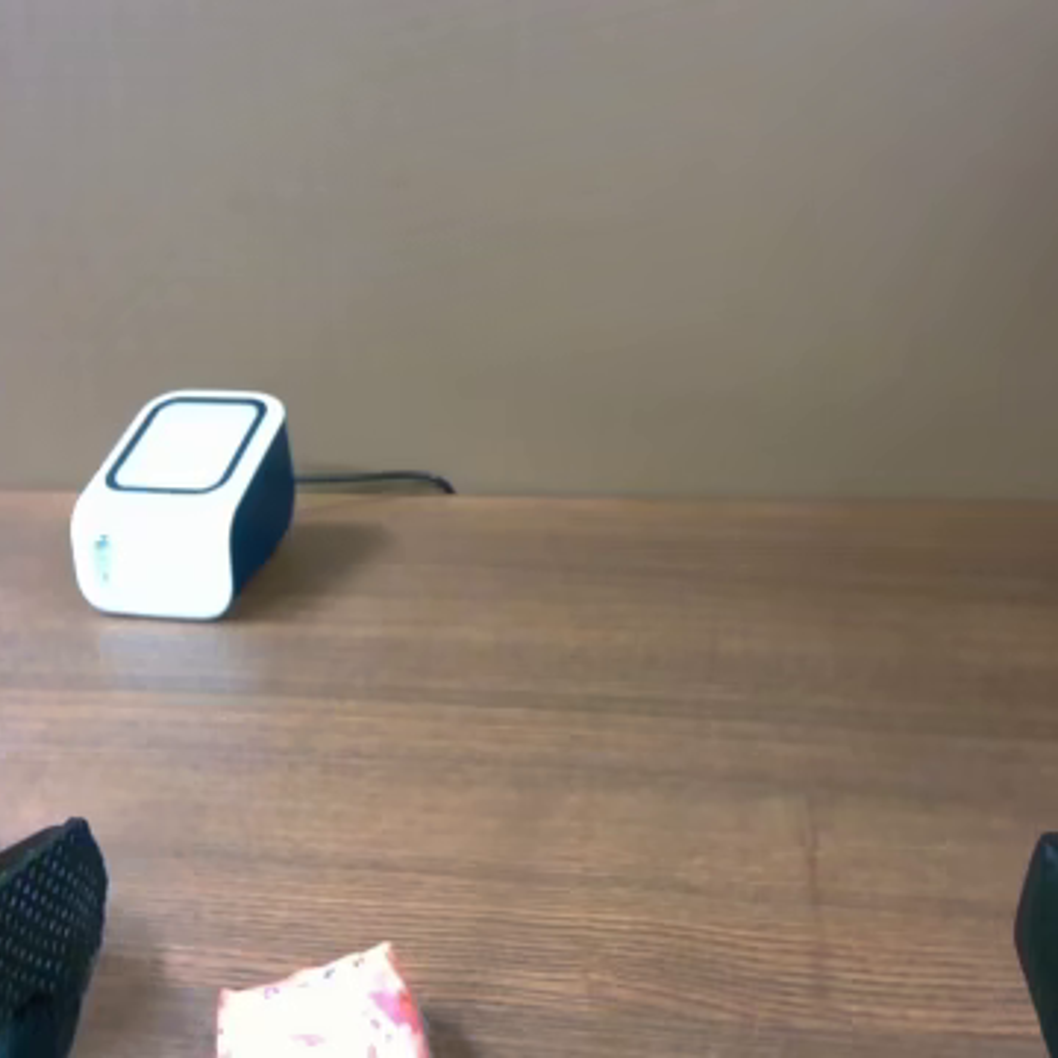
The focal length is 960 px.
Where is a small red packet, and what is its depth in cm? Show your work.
Position in the image: (339, 1012)
Endpoints: (221, 1000), (412, 1000)
Apparent size = 412 - 221 = 191 px
Physical size ≈ 5.2 cm
Depth = focal length * physical size / apparent size = 960 * 5.2 / 191 = 26.1 cm
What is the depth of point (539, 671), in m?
0.454
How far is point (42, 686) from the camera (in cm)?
45.2
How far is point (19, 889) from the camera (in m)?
0.081
